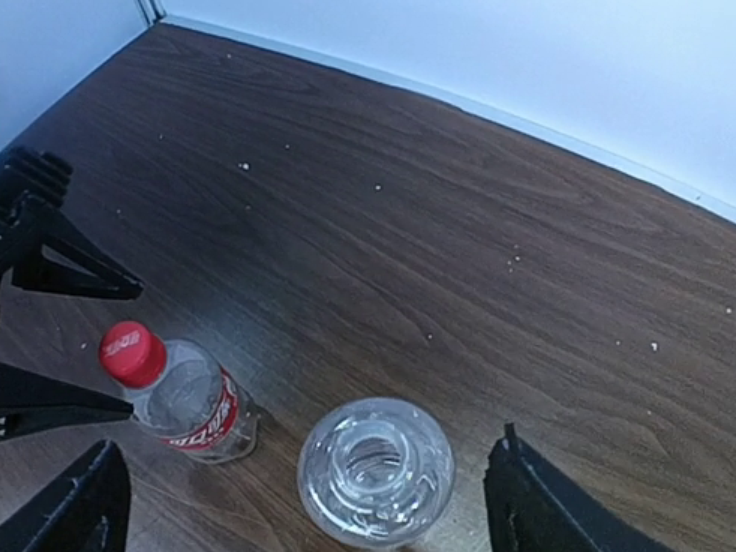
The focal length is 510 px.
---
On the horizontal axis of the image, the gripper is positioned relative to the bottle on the right.
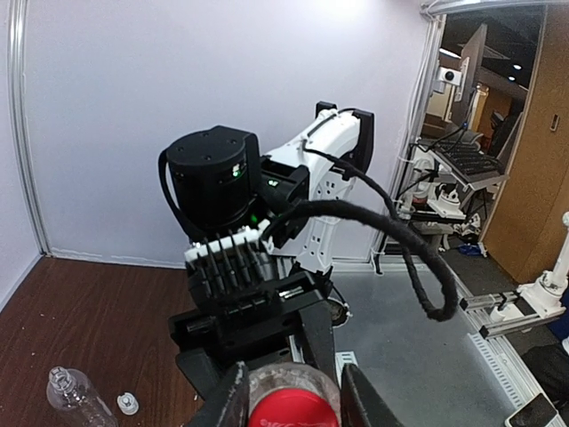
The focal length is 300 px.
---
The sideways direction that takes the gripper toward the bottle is left.
